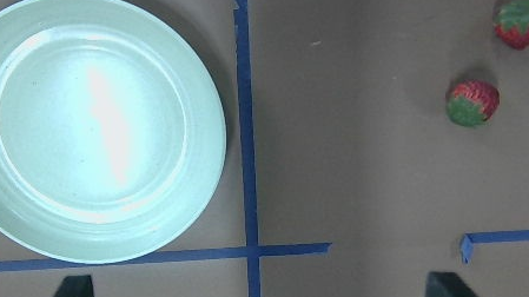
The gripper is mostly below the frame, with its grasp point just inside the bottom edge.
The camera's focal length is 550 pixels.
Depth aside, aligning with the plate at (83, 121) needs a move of 11.5 centimeters left and 1.1 centimeters up.
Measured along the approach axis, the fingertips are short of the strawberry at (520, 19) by 21.6 centimeters.
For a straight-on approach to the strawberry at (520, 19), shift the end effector 17.5 centimeters right and 8.2 centimeters up.
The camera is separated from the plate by 39.7 centimeters.
